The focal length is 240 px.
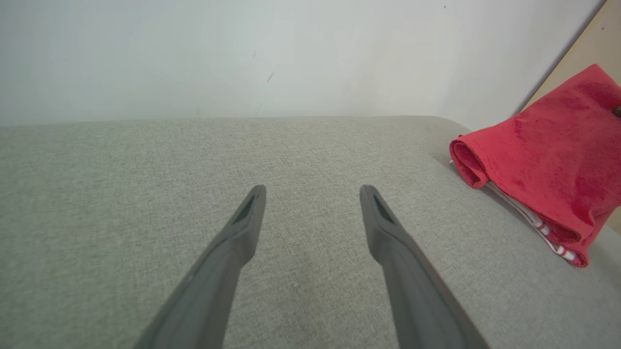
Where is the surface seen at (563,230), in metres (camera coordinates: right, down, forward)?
(0.246, 0.061, 0.215)

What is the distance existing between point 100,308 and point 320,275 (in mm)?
100

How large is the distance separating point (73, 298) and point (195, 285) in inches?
3.15

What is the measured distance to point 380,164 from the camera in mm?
256

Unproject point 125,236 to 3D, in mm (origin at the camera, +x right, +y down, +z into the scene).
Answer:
(-96, 36, 121)

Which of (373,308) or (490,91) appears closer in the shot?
(373,308)

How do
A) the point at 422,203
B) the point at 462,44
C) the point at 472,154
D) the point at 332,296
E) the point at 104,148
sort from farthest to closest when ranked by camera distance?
the point at 462,44
the point at 472,154
the point at 422,203
the point at 104,148
the point at 332,296

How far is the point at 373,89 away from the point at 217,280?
561mm

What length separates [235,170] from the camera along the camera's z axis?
0.187 metres

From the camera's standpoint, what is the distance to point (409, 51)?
534 millimetres

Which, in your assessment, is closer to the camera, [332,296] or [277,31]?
[332,296]

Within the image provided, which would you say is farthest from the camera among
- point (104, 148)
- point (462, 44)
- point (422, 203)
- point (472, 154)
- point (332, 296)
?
point (462, 44)

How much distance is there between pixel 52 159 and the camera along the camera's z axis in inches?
6.03

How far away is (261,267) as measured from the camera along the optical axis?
12.6 centimetres

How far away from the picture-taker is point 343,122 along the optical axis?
1.125 ft

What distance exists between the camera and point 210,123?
0.256m

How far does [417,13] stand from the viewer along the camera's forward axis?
482 millimetres

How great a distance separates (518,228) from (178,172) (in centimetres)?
31.1

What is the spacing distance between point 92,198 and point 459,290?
9.12 inches

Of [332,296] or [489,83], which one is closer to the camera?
[332,296]

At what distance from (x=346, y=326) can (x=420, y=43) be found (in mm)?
605

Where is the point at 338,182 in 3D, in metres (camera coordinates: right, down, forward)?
(0.026, 0.013, 0.210)

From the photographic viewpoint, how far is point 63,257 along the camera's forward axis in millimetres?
105
